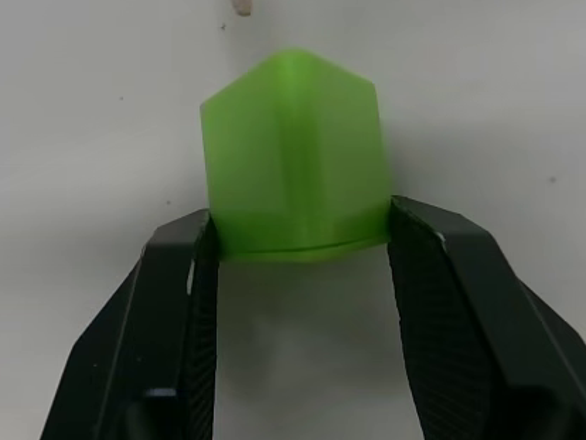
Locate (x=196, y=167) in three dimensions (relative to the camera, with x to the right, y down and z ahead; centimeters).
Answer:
(-1.8, -1.0, 10.2)

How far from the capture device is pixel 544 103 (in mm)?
107

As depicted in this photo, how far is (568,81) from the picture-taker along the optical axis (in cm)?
10.8

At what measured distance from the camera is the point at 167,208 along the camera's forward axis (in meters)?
0.101

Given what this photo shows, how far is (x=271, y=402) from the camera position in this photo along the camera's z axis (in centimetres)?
9.4

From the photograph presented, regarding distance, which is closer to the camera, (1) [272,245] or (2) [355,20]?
(1) [272,245]

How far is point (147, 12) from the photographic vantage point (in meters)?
0.102

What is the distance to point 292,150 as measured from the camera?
7.8cm

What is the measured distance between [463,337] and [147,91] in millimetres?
70

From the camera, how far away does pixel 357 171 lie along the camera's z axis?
3.43 inches

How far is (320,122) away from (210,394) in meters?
0.041

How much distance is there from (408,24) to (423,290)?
0.054 metres

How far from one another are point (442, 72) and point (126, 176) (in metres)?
0.063

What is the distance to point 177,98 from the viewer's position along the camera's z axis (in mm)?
103

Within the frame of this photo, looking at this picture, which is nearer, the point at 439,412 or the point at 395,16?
the point at 439,412

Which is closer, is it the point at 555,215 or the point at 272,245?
the point at 272,245

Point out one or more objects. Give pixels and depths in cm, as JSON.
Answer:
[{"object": "light green block", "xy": [289, 157], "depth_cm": 7.8}]

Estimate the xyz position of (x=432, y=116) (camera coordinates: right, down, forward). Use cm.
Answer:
(2.6, -1.9, 10.5)
